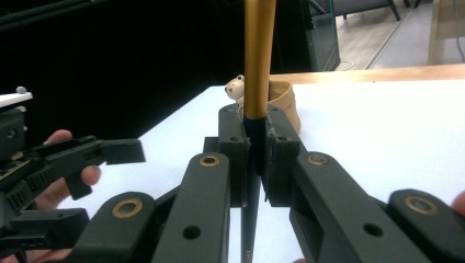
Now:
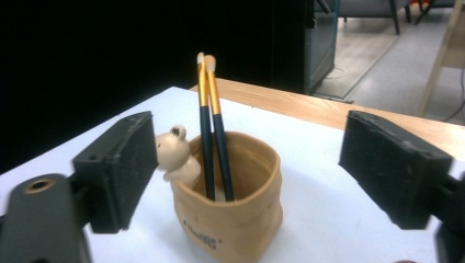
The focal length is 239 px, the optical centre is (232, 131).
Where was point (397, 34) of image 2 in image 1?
[398, 20]
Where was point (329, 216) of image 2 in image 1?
[327, 121]
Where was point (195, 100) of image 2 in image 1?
hidden
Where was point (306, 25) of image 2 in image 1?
[306, 28]
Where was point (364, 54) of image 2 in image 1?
[368, 44]
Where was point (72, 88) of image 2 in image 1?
[123, 112]
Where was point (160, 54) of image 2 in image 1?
[185, 75]
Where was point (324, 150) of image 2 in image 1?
[322, 95]
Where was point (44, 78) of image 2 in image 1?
[103, 107]
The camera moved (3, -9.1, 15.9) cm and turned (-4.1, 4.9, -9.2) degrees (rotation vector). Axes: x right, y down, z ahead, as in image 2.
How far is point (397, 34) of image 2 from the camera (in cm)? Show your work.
Same point in image 1: (398, 20)
Lens distortion: small
Corrected for the turn = (398, 20) rotated by (4.1, -4.9, 9.2) degrees = (390, 32)
Shift in x = 390 - 397 = -7 px, too small to triangulate
Depth: about 263.5 cm
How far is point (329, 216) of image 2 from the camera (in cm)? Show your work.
Same point in image 1: (327, 121)
Lens distortion: small
Corrected for the turn = (327, 121) rotated by (4.1, -4.9, 9.2) degrees = (306, 118)
Shift in y = 118 - 216 = -98 px
Pixels from centre = 118 - 131 = -13 px
Depth = (focal length * move down - pixels from centre * move ahead) / shift = (239 * (-9.1) - (-13) * 15.9) / (-98) = (-2174.9 - (-206.7)) / (-98) = -1968.2 / (-98) = 20.1 cm
